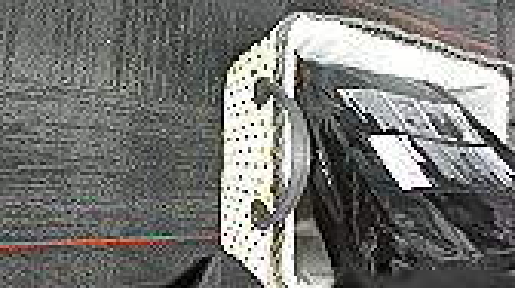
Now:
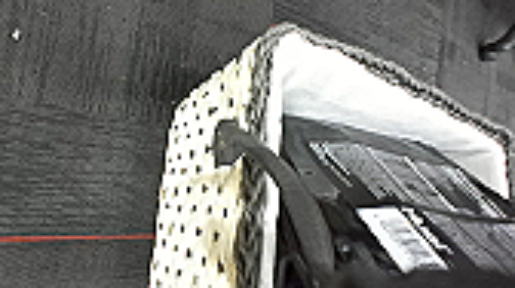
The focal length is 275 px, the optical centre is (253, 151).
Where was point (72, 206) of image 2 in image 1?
[54, 203]
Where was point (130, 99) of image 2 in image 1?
[120, 68]
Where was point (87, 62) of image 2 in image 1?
[64, 25]
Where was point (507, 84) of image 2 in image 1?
out of view
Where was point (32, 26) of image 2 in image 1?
out of view
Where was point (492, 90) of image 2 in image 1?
out of view
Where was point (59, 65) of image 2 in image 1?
[30, 29]
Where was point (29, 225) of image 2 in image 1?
[0, 228]
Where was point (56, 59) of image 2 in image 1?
[26, 22]
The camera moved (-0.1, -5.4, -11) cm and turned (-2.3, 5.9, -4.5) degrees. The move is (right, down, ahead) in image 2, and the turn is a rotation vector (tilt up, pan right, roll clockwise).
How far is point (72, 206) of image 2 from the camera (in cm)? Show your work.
Same point in image 1: (54, 203)
Lens distortion: small
Without the rotation = (54, 203) rotated by (2.3, -5.9, 4.5) degrees = (5, 177)
Parallax in x = 5 - 72 = -67 px
Pixels from centre = 5 - 253 = -248 px
Depth = (focal length * move right - pixels from centre * move ahead) / parallax = (275 * (-0.1) - (-248) * (-11)) / (-67) = (-27.5 - 2728) / (-67) = -2755.5 / (-67) = 41.1 cm
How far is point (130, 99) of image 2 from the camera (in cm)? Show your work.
Same point in image 1: (120, 68)
Lens distortion: small
Without the rotation = (120, 68) rotated by (2.3, -5.9, 4.5) degrees = (89, 38)
Parallax in y = 38 - 99 = -61 px
Pixels from centre = 38 - 151 = -113 px
Depth = (focal length * move down - pixels from centre * move ahead) / parallax = (275 * (-5.4) - (-113) * (-11)) / (-61) = (-1485 - 1243) / (-61) = -2728 / (-61) = 44.7 cm
